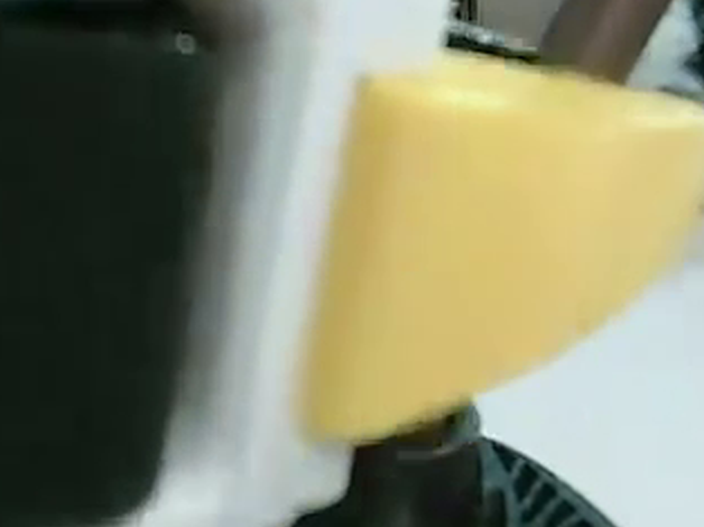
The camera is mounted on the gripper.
<question>Next: depth of the surface at (339, 525) minus depth of the surface at (243, 252). Answer in cm.</question>
<answer>5.8</answer>
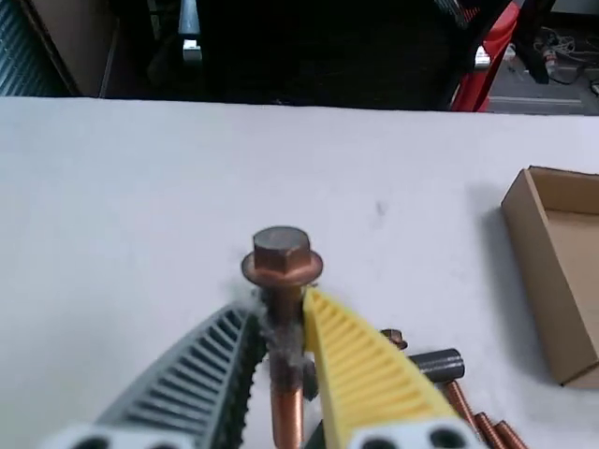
<question>Next: depth of the surface at (263, 381) minus depth of the copper bolt seen at (282, 309). Answer in cm.</question>
<answer>13.6</answer>
